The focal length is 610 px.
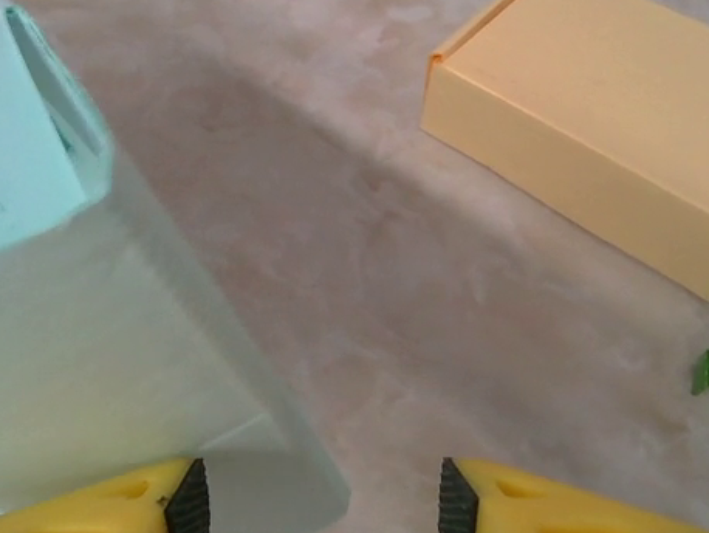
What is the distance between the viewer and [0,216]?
0.091 meters

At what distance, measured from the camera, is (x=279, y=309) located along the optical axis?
0.808 feet

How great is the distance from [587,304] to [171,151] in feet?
0.652

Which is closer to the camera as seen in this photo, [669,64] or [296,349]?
[296,349]

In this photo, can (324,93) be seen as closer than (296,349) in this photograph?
No

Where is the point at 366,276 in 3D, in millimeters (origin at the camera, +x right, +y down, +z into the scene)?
(4, 4, 255)

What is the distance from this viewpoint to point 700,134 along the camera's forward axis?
0.802 ft

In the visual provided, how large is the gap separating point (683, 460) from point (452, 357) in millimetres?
87

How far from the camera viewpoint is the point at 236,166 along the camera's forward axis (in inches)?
11.14

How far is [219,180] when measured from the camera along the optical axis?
0.913 ft

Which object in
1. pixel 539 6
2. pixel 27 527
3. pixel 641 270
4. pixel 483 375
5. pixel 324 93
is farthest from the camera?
pixel 324 93

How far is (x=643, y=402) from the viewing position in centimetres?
23.2

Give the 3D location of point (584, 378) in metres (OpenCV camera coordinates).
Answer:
(0.087, 0.043, 0.236)

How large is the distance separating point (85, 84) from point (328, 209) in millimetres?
151

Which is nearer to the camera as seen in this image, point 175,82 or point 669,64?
point 669,64

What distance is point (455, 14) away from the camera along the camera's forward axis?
344 mm

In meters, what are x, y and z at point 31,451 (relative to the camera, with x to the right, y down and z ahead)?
(-0.042, 0.024, 0.077)

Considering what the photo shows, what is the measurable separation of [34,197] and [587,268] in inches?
8.82

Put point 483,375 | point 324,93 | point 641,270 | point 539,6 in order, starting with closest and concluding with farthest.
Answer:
point 483,375 → point 641,270 → point 539,6 → point 324,93

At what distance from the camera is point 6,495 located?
8.1 cm

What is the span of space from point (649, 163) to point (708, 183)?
0.022m

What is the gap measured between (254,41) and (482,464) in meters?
0.293

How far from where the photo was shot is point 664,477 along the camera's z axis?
8.58 inches
